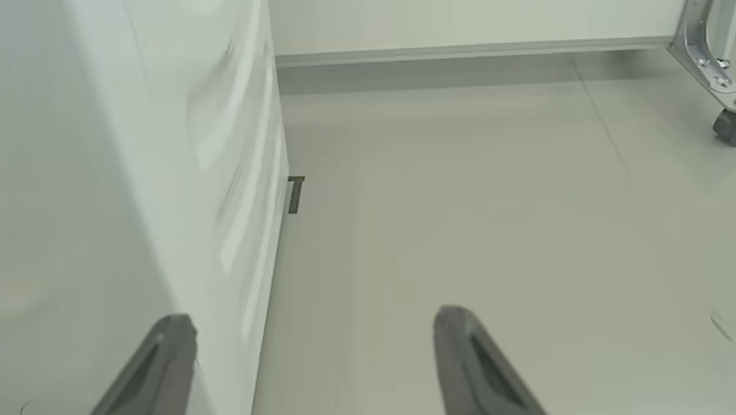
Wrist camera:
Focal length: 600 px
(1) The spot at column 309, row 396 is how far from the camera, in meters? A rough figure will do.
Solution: 0.54 meters
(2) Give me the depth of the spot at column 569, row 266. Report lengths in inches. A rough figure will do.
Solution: 26 inches
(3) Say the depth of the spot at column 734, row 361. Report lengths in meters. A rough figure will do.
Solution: 0.57 meters
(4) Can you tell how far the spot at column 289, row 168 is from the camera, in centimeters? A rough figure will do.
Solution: 80 centimeters
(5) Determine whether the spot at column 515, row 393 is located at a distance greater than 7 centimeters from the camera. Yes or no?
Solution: yes
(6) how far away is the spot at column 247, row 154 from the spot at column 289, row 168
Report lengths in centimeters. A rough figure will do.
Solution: 28 centimeters
